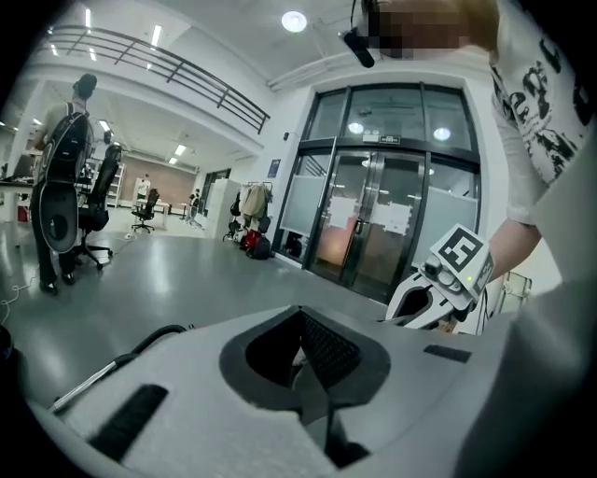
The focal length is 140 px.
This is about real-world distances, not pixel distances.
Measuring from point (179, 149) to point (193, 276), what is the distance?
446.7 cm

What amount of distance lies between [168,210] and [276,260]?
6.913 m

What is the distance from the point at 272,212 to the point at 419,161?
9.106 ft

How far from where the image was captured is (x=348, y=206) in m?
2.413

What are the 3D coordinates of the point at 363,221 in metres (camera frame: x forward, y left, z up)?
(2.260, -1.095, 0.275)

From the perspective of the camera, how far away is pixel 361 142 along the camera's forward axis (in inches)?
87.35

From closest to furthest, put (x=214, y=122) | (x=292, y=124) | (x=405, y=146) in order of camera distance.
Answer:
(x=405, y=146)
(x=214, y=122)
(x=292, y=124)

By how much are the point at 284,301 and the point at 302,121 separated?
12.694 feet

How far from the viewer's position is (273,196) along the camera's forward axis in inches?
118.30

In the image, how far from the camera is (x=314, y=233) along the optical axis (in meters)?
2.720

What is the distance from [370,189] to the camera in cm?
219.7

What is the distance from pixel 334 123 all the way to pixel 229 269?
371.2 cm

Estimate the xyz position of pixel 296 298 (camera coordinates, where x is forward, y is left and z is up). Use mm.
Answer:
(1642, 30, -738)

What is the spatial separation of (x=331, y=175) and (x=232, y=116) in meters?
2.886

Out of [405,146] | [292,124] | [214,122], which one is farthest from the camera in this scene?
[292,124]

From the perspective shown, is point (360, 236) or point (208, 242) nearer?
point (360, 236)

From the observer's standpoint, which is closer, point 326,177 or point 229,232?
point 326,177

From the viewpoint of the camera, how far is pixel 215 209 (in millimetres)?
3650

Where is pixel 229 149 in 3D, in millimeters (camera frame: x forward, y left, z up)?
(3738, 2180, 2764)

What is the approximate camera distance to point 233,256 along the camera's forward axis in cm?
248.1

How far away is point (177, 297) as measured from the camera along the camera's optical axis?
97.1cm

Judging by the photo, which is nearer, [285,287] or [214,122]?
[285,287]
